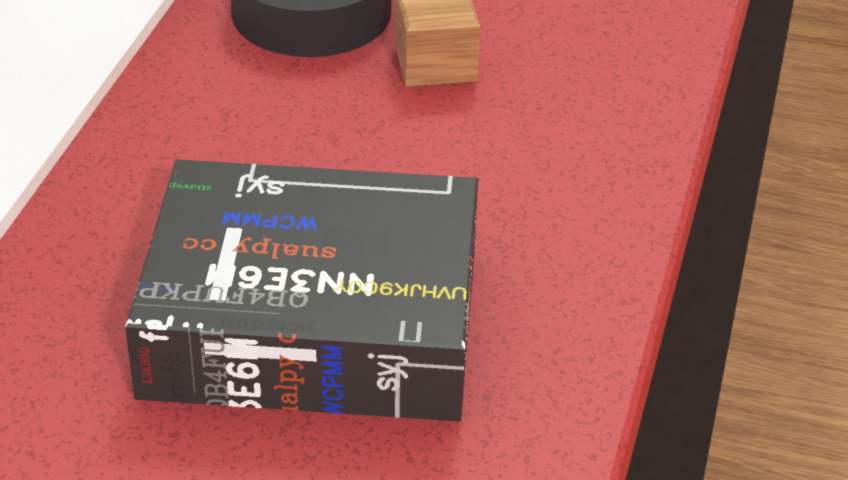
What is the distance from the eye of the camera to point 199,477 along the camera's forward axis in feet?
1.47

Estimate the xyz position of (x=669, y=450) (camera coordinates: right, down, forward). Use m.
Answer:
(0.201, 0.173, 1.405)

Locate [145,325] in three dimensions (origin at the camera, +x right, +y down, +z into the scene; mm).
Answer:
(-73, 22, 450)

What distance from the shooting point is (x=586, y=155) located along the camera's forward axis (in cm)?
55.6

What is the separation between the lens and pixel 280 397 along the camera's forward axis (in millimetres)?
463

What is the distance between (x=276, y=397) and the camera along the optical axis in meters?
0.46

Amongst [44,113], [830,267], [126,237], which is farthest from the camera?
[830,267]

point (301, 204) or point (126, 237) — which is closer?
point (301, 204)

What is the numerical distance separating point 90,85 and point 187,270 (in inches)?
5.06

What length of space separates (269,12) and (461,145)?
85 millimetres

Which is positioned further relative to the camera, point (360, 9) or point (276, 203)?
point (360, 9)

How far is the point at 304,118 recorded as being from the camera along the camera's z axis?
568mm

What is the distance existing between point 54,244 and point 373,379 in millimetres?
121

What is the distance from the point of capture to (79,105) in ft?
1.84

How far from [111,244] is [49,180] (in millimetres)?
38

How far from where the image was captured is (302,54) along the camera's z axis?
594 mm

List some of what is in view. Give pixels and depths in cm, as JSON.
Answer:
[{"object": "cube", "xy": [437, 41], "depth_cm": 57.1}]

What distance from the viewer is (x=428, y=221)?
1.587ft
